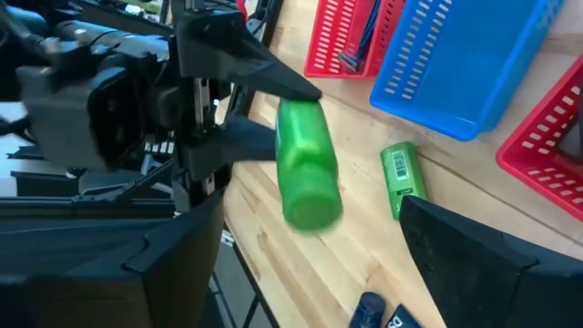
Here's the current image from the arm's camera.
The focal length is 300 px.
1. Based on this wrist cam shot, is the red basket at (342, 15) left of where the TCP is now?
no
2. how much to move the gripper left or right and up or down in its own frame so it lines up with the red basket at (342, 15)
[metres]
right: 0.060; up: 0.102
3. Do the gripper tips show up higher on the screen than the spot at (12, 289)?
yes
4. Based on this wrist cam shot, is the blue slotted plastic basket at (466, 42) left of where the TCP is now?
no
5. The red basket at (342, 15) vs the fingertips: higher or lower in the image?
higher
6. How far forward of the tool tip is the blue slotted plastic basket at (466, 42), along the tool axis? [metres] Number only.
0.208
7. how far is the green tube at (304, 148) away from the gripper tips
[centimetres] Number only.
3.8
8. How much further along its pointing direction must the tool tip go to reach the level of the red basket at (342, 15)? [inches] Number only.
13.5
